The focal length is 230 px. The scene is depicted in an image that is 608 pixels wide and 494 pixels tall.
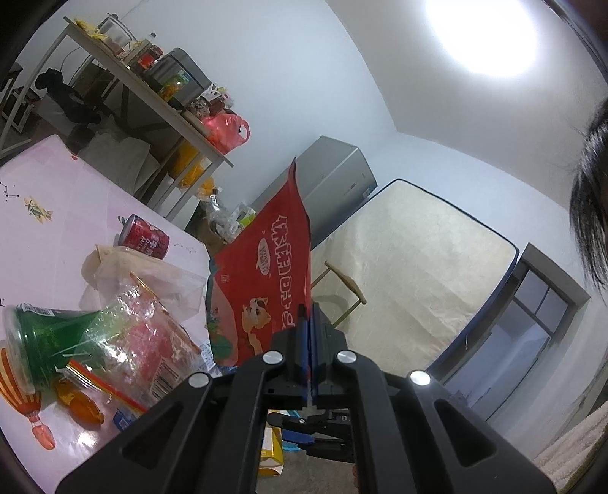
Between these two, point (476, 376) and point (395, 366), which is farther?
point (476, 376)

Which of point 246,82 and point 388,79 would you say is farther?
point 388,79

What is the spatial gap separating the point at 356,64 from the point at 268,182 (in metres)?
1.81

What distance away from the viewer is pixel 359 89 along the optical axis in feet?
7.20

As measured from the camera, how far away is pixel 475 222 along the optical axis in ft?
5.13

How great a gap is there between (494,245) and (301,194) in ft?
5.65

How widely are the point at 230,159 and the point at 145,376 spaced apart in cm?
228.7

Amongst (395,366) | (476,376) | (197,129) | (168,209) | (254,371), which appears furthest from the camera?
(476,376)

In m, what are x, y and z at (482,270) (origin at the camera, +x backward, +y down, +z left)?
(-1.361, 0.110, -1.314)

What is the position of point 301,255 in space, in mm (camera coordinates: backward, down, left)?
(-124, 0, 2)

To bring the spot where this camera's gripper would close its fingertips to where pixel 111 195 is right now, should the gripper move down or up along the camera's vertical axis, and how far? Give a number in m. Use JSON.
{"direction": "up", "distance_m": 0.183}

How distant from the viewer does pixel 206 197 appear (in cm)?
180.4

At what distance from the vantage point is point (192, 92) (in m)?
0.73

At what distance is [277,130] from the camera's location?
7.000 feet

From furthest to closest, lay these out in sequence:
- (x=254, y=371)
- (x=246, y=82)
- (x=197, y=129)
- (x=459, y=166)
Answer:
(x=459, y=166)
(x=246, y=82)
(x=197, y=129)
(x=254, y=371)

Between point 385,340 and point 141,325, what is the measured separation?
5.119 feet

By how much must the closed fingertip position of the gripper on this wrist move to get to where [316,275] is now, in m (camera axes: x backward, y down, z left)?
(-1.887, 0.140, -0.101)

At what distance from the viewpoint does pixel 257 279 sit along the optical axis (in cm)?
15.1

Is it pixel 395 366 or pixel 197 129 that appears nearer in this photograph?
pixel 197 129

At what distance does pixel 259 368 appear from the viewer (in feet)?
0.24

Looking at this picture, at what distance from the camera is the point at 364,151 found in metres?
2.71

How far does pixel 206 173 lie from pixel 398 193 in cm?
182.6

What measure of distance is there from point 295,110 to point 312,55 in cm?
69.7

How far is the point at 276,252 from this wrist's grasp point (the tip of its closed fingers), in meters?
0.04

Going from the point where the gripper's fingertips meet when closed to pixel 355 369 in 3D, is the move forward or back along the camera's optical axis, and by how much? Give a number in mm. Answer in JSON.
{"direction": "back", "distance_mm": 61}

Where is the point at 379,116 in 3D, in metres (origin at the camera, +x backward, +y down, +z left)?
(-2.505, -1.787, -0.955)

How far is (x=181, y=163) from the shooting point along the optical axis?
5.173 ft
